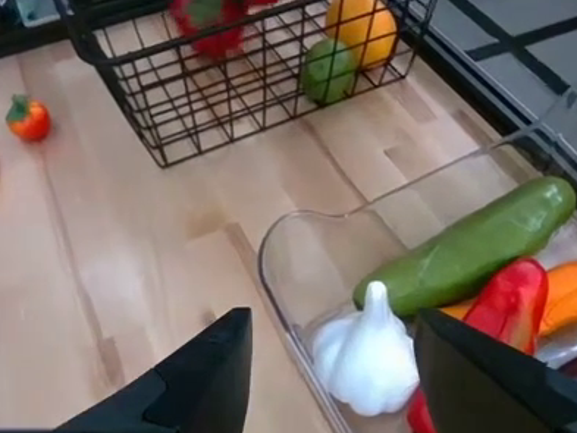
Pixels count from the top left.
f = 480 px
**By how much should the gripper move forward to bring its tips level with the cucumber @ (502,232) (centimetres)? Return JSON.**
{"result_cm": 17.9}

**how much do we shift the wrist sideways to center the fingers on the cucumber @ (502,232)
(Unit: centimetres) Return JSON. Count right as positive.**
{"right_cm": 11.2}

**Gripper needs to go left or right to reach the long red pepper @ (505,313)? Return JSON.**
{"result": "right"}

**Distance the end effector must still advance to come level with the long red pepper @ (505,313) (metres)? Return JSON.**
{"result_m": 0.130}

